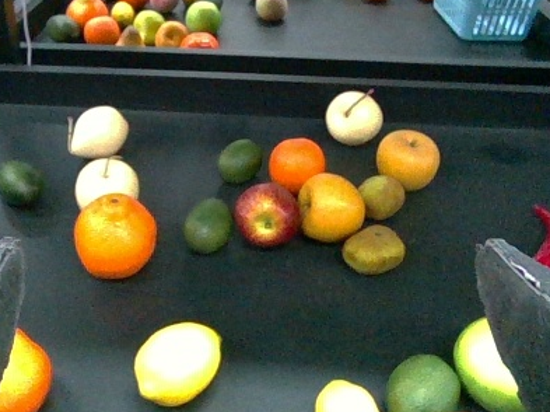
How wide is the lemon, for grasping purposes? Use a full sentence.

Width-wise, the lemon comes in at 80 mm.

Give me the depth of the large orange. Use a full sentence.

From the lens, the large orange is about 618 mm away.

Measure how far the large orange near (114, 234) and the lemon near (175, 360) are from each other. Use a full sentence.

Measured point to point, the large orange and the lemon are 168 mm apart.

